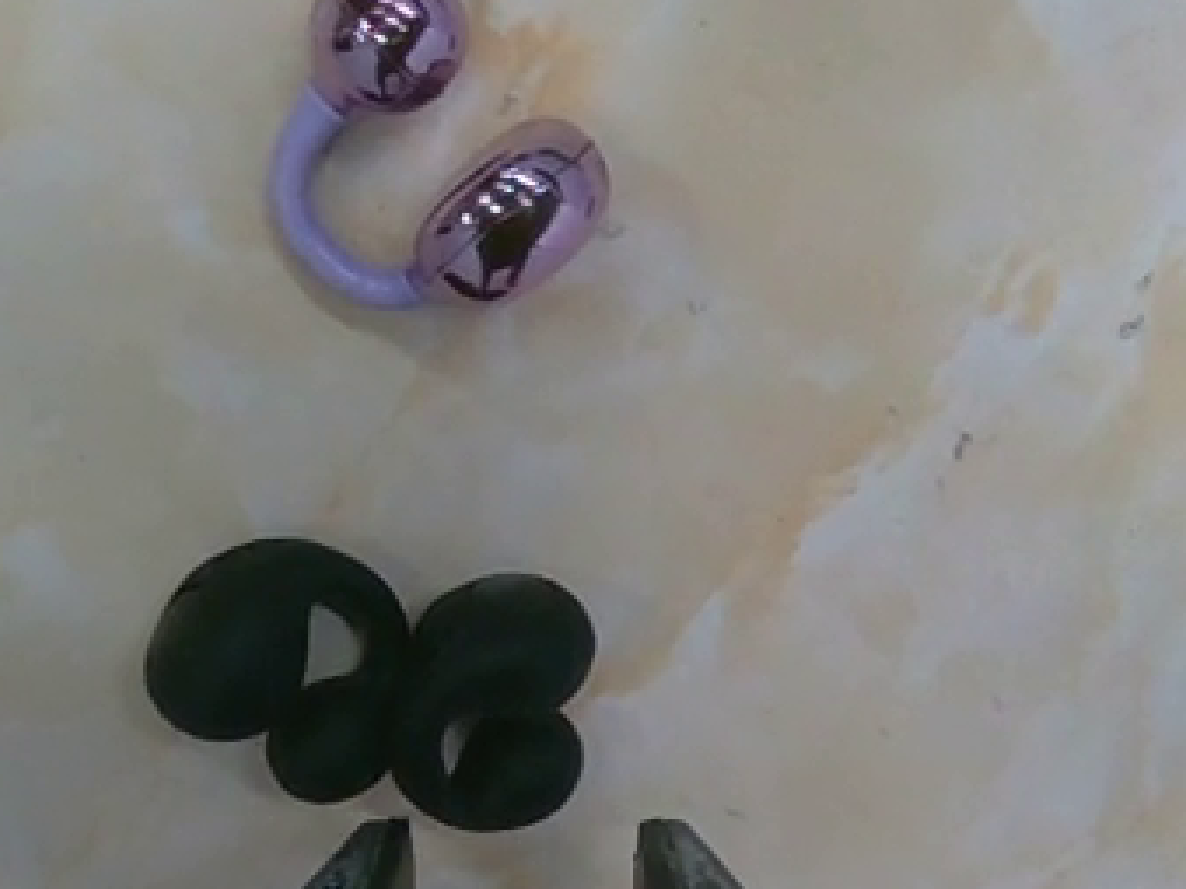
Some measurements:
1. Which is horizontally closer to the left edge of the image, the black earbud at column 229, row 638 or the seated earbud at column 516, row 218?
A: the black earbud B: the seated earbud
A: the black earbud
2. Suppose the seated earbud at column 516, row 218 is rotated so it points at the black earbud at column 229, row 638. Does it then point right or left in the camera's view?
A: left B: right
A: left
